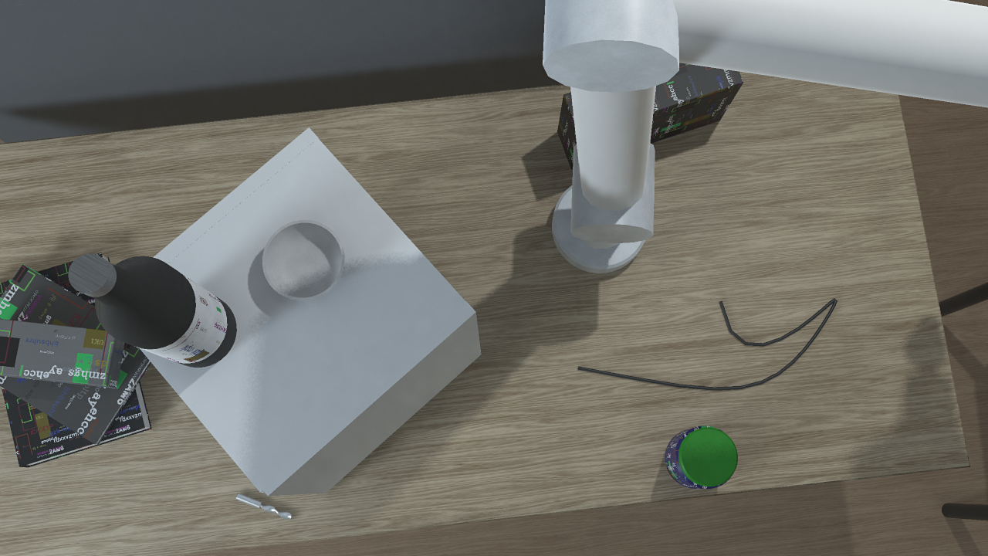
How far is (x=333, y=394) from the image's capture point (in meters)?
1.072

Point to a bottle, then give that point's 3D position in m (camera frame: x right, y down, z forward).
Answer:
(157, 309), at (-0.278, 0.026, 0.874)

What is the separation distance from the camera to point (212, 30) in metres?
1.393

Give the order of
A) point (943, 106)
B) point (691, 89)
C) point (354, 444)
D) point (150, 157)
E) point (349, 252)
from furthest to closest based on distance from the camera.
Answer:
1. point (943, 106)
2. point (150, 157)
3. point (691, 89)
4. point (354, 444)
5. point (349, 252)

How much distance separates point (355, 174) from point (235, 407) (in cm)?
51.1

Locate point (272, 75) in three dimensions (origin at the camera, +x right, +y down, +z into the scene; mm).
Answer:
(-326, -298, 1559)

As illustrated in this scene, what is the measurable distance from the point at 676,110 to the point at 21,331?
896 mm

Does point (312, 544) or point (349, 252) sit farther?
point (312, 544)

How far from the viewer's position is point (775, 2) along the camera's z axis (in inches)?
30.42

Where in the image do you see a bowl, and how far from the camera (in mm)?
[303, 260], 1094 mm

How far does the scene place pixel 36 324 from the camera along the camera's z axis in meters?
1.373

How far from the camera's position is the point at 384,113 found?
1.511 meters

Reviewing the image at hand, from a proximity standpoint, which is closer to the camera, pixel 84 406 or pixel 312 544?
pixel 84 406

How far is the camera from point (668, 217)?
1.481 meters

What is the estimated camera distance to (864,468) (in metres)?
1.415

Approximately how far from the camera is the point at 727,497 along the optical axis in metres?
2.045

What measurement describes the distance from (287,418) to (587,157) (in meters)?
0.401

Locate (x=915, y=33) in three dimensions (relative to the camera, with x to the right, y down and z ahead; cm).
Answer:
(31.5, -18.3, 79.4)

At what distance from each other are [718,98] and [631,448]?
0.478 metres
